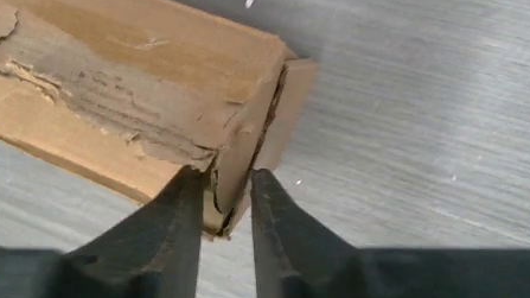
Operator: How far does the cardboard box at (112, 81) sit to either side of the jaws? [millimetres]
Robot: Approximately 28 mm left.
